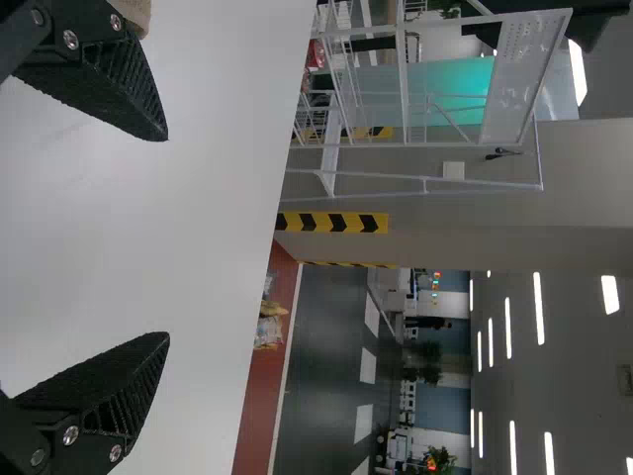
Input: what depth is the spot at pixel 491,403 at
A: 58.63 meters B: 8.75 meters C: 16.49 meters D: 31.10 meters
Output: B
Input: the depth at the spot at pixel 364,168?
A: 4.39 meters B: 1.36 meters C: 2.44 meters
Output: C
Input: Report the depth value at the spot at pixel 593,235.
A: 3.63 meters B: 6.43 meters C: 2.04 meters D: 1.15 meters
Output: C
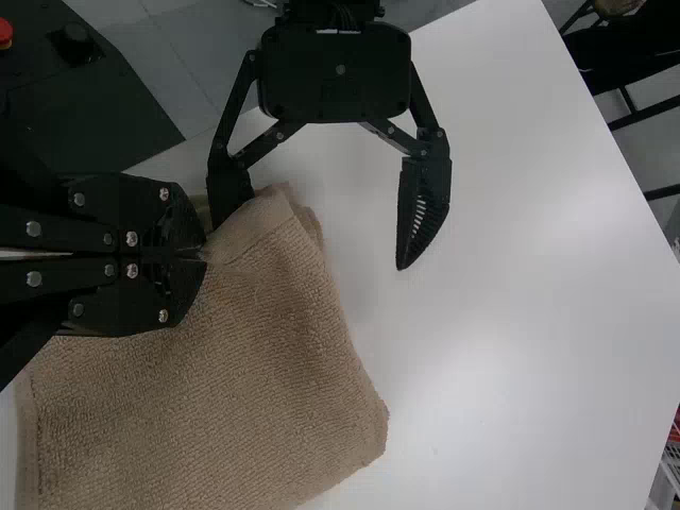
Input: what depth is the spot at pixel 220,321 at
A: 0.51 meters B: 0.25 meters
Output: B
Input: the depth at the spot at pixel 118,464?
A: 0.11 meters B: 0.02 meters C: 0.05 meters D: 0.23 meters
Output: D
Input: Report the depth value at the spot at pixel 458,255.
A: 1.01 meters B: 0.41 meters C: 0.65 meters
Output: B
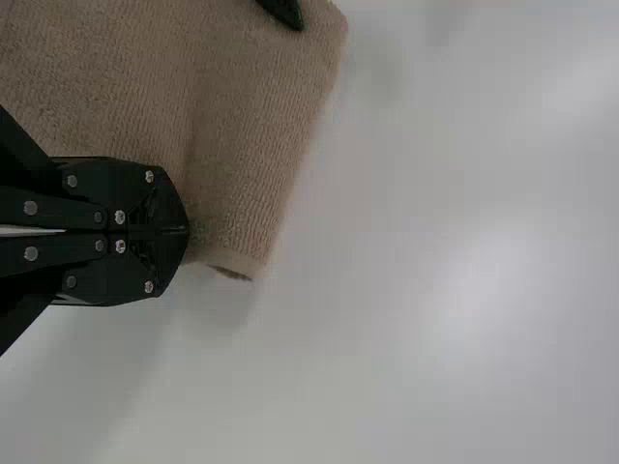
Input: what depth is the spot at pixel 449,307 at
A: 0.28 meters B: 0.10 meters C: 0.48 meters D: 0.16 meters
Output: A
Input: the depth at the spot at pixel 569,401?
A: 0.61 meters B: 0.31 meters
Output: B
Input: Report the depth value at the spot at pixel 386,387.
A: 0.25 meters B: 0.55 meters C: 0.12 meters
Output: A
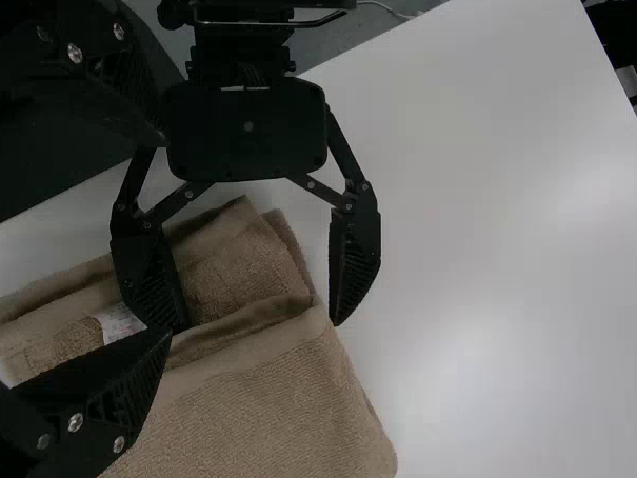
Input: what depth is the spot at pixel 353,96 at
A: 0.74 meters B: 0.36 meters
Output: B
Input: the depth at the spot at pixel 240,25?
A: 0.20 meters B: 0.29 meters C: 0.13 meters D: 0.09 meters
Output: A
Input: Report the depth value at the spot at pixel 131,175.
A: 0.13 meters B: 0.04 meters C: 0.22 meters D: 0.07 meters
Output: C
